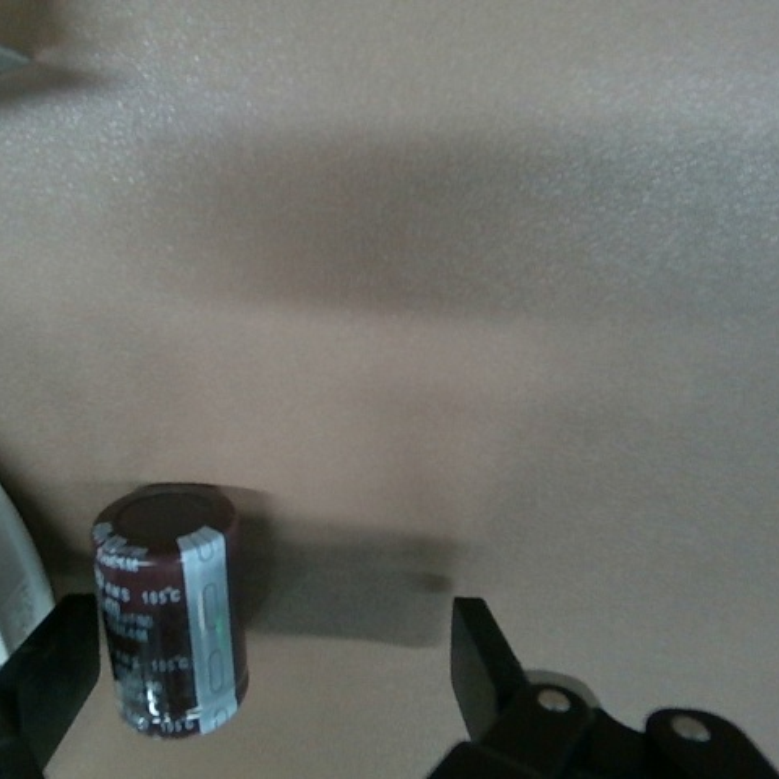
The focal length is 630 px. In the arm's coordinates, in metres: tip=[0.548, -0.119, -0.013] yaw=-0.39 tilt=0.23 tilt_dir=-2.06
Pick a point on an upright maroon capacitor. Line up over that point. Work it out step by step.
Upright maroon capacitor: at (171, 611)
Going straight down, the gripper lands at: (274, 634)
Offset right in the image ≈ -0.016 m
Offset up in the image ≈ 0.033 m
Image right, in the arm's axes = (cos(yaw), sin(yaw)) = (cos(-0.39), sin(-0.39)) = (0.925, -0.380)
Image up, in the arm's axes = (-sin(yaw), cos(yaw)) = (0.380, 0.925)
Move = offset right × image right + offset up × image up = -0.016 × (0.925, -0.380) + 0.033 × (0.380, 0.925) = (-0.002, 0.037) m
Goal = tip + move = (0.548, -0.119) + (-0.002, 0.037) = (0.546, -0.082) m
Distance to move = √((-0.002)² + 0.037²) = 0.037 m
Lined up before the move (within 0.02 m)? 0.037 ≥ 0.02, so no
